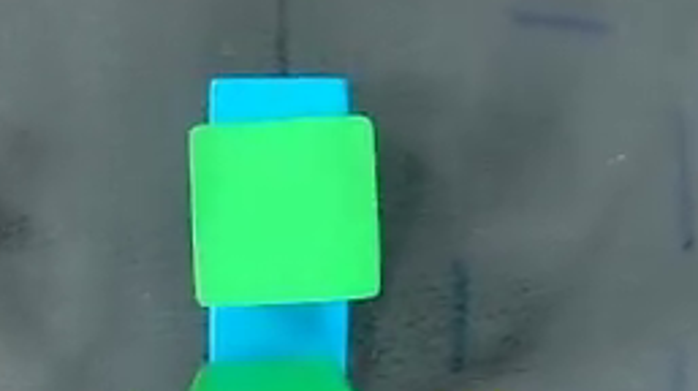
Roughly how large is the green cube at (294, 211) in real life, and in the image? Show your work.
Actual span ≈ 2.9 cm
Opposite edges: (194, 216), (376, 207)
Span in the image = √((376 − 194)² + (216 − 207)²) = 182 px
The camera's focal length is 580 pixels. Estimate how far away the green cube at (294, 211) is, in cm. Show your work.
Depth = focal length × actual span ÷ span in the image = 580 × 2.9 ÷ 182 = 9.2 cm
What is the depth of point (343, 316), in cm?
12.1
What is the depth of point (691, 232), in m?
0.156
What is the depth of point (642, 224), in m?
0.155
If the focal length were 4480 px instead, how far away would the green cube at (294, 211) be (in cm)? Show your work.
Depth = focal length × actual span ÷ span in the image = 4480 × 2.9 ÷ 182 = 71.4 cm
